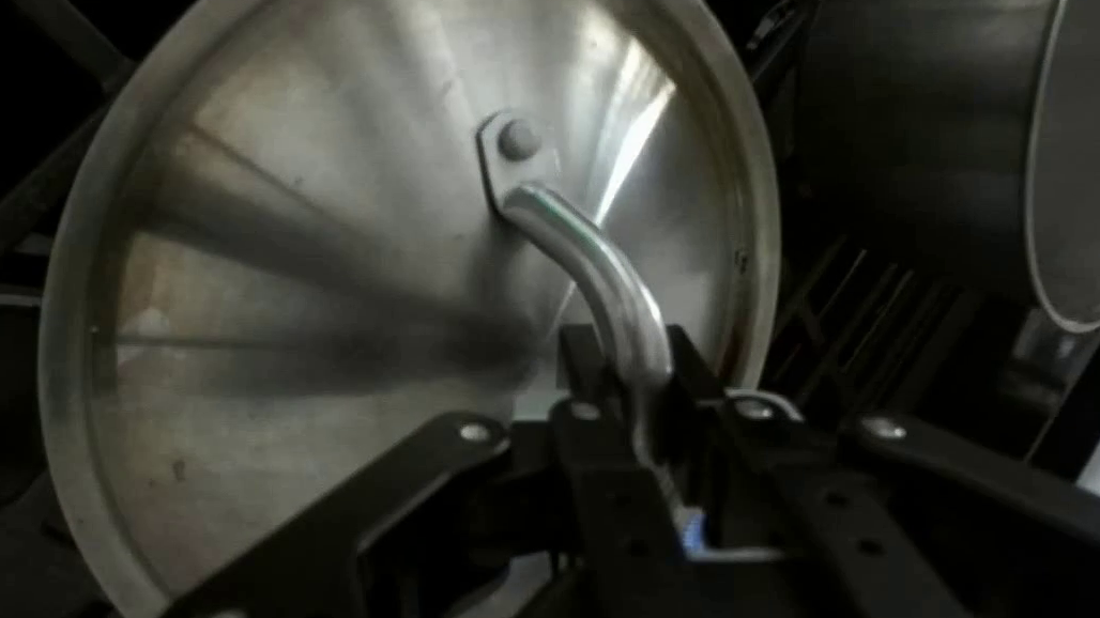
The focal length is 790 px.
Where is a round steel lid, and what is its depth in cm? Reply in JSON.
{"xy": [303, 300], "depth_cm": 15.7}
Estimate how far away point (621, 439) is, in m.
0.119
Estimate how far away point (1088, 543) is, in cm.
9.5
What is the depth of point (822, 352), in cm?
39.6
